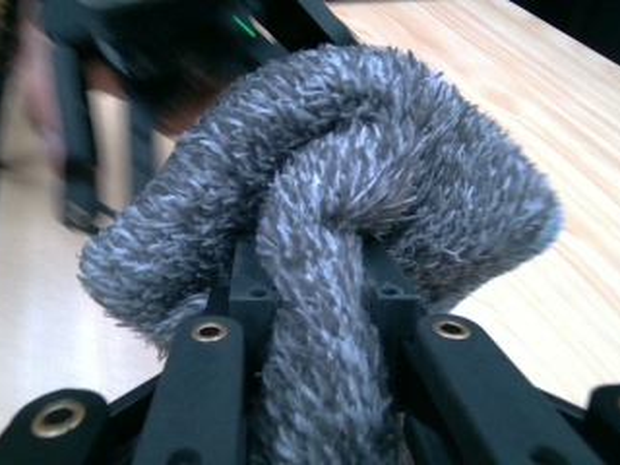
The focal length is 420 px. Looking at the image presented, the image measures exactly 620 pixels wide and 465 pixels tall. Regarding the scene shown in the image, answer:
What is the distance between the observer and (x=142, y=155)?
122 millimetres

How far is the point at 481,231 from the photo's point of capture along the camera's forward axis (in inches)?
3.72

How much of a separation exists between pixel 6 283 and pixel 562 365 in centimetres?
29.5

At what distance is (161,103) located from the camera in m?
0.130

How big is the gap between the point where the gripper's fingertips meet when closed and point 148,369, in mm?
123

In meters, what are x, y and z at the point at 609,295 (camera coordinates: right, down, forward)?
(0.175, 0.037, 0.264)

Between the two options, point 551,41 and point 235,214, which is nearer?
point 235,214

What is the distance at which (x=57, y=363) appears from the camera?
0.613 ft

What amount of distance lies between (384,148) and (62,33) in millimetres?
101

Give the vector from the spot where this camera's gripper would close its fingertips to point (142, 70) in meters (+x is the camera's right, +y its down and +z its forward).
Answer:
(-0.048, -0.057, 0.009)

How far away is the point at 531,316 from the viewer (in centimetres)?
24.6

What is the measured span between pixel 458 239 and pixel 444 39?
45.5cm

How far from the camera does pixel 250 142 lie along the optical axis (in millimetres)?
84

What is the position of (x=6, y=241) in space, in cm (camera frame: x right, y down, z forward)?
(-17.6, 0.5, 22.6)

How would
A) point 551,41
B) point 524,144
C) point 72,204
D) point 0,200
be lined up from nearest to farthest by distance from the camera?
point 72,204, point 0,200, point 524,144, point 551,41

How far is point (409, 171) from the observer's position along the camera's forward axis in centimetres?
8.7

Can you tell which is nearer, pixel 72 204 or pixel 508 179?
pixel 508 179

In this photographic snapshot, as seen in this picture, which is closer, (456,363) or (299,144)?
(456,363)

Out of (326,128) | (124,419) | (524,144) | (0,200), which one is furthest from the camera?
(524,144)

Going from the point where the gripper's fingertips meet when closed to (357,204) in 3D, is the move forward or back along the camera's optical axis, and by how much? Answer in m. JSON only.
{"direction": "back", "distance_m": 0.029}

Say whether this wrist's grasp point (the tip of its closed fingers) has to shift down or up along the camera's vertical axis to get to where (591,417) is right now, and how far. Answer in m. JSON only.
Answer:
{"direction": "down", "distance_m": 0.017}

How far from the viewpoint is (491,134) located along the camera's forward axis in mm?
94

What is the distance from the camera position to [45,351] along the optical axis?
0.621 ft

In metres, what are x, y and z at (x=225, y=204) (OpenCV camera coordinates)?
(-0.018, -0.006, 0.088)

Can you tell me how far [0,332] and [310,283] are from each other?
194 mm

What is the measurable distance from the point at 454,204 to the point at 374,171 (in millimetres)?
22

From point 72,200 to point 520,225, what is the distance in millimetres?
116
